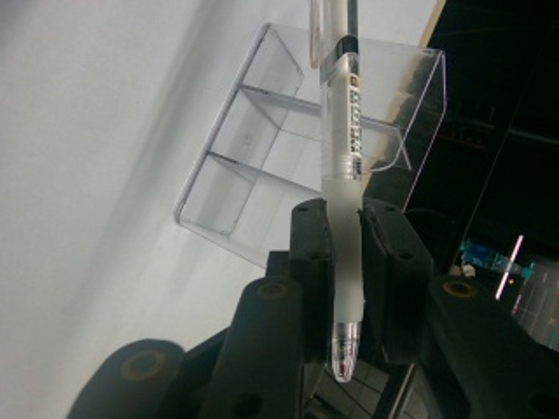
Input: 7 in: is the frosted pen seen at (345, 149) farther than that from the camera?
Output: no
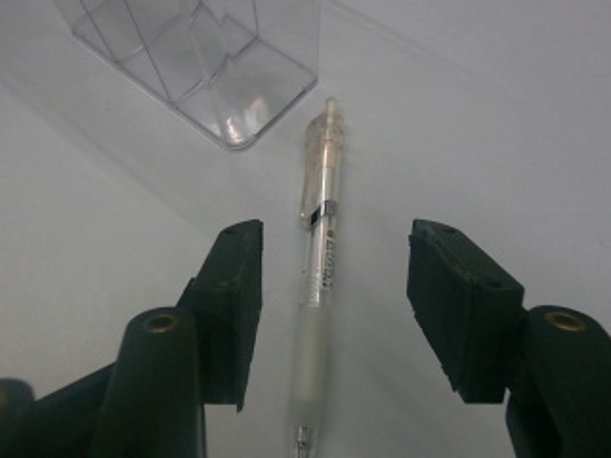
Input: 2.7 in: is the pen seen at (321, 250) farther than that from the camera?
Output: yes
